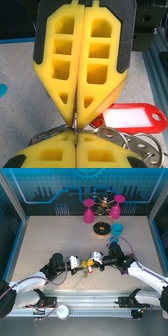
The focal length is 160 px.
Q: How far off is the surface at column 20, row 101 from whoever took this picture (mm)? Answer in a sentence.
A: I'd say 387 mm.
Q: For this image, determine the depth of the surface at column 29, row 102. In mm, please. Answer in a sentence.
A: The depth is 381 mm.
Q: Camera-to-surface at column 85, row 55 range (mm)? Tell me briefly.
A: Looks like 79 mm.
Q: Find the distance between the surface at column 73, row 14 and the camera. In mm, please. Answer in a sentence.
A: It's roughly 81 mm from the lens.
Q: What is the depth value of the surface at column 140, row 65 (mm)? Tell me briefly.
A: 446 mm, roughly.
